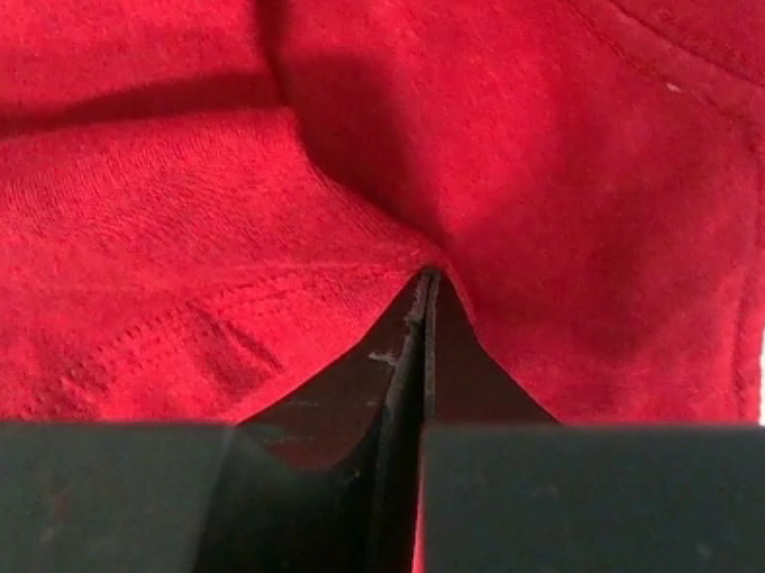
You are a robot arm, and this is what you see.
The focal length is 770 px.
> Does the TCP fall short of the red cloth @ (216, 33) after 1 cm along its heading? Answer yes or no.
yes
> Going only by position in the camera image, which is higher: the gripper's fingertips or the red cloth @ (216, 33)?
the red cloth @ (216, 33)
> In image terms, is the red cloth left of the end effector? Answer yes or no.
yes
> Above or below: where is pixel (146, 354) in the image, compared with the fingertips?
below
